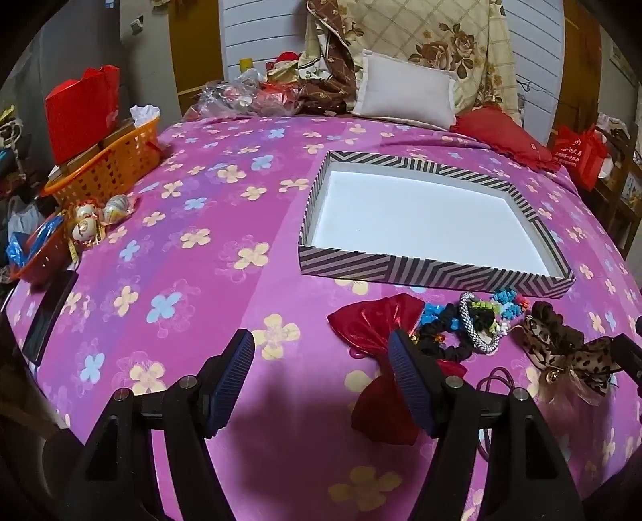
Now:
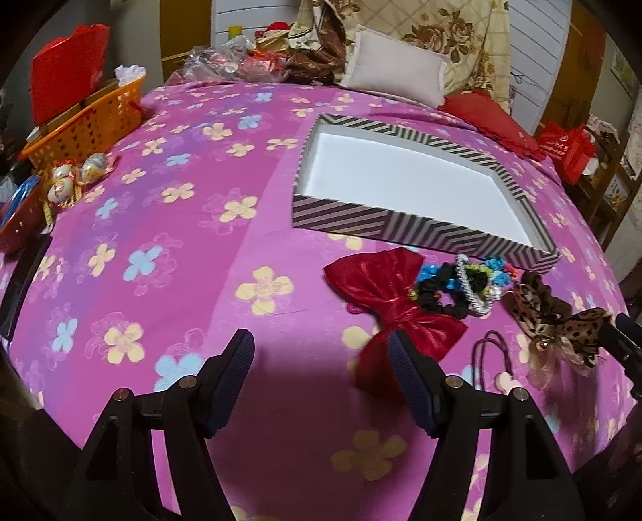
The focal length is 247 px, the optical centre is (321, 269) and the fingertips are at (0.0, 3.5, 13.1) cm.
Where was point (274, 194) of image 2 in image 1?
[285, 240]
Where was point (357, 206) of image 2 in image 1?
[360, 254]
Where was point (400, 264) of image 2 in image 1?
[400, 311]
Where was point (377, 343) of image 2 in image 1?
[378, 384]
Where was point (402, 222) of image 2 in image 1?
[405, 265]
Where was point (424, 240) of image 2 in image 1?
[430, 280]
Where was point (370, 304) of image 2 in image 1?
[370, 351]
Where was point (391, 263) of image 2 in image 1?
[391, 310]
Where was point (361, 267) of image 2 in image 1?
[362, 316]
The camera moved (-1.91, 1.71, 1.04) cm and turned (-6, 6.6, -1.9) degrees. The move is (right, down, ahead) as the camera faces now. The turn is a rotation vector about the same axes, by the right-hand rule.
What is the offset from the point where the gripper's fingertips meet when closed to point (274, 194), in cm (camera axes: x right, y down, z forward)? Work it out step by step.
Same point in image 1: (285, 240)
Lens distortion: too large to triangulate
Depth by eye ≈ 24.6 cm
Right of the camera ≈ -4.9 cm
Down from the camera ≈ -7.8 cm
From the fingertips = (right, down, depth) - fingertips = (-4.9, -7.8, 24.6) - (0.0, 3.5, 13.1) = (-4.9, -11.3, 11.5) cm
Would closing now pinch that exact spot? no
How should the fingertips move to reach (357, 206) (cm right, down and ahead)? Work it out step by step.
Same point in image 1: (360, 254)
Lens distortion: small
Corrected for the turn = (360, 254) rotated by (6, -6.6, 1.9) degrees = (332, 229)
Parallax in x = 332 - 357 = -25 px
Pixels from centre = 332 - 321 = 11 px
Depth = (focal length * move right - pixels from centre * move ahead) / parallax = (247 * (-1.91) - 11 * 1.04) / (-25) = (-471.77 - 11.44) / (-25) = -483.21 / (-25) = 19.3 cm
Right of the camera = (x - centre x) * depth / focal length = (357 - 321) * 19.3 / 247 = 2.8 cm
Down from the camera = (y - centre y) * depth / focal length = (206 - 269) * 19.3 / 247 = -4.9 cm
From the fingertips = (right, down, depth) - fingertips = (2.8, -4.9, 19.3) - (0.0, 3.5, 13.1) = (2.8, -8.4, 6.2) cm
Would closing now pinch that exact spot? no
